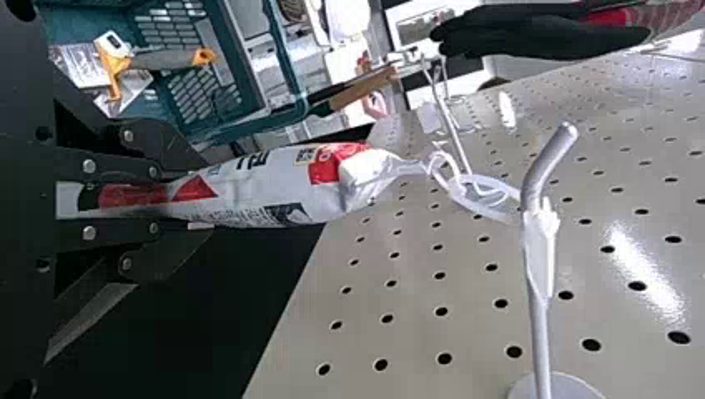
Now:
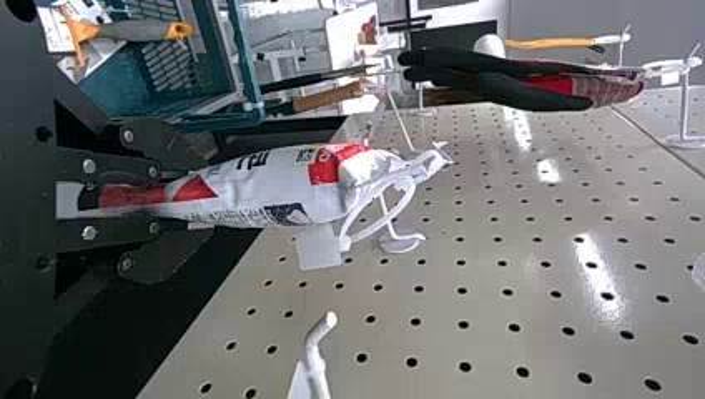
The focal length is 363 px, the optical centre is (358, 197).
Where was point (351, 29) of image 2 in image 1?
[348, 63]
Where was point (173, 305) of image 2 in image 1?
[252, 305]
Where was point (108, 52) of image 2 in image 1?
[138, 89]
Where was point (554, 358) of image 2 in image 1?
out of view
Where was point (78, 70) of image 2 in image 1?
[114, 105]
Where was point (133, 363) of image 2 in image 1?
[226, 366]
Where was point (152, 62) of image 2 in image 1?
[179, 94]
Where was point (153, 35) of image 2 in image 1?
[180, 63]
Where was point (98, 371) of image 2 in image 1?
[188, 381]
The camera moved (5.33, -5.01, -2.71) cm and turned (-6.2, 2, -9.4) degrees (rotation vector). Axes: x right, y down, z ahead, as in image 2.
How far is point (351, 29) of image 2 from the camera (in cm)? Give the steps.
In image 1: (348, 63)
Lens distortion: small
Corrected for the turn = (348, 63) rotated by (6.2, -2, 9.4) degrees = (361, 16)
Disparity in y = 16 - 29 = -13 px
Pixels from centre = 16 - 197 = -181 px
Depth = (focal length * move down - pixels from centre * move ahead) / disparity = (363 * (-5.01) - (-181) * (-2.71)) / (-13) = (-1818.63 - 490.51) / (-13) = -2309.14 / (-13) = 177.6 cm
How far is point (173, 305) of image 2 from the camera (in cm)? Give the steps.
In image 1: (252, 305)
Lens distortion: small
Corrected for the turn = (252, 305) rotated by (6.2, -2, 9.4) degrees = (228, 245)
Disparity in y = 245 - 305 = -60 px
Pixels from centre = 245 - 197 = 48 px
Depth = (focal length * move down - pixels from centre * move ahead) / disparity = (363 * (-5.01) - 48 * (-2.71)) / (-60) = (-1818.63 - (-130.08)) / (-60) = -1688.55 / (-60) = 28.1 cm
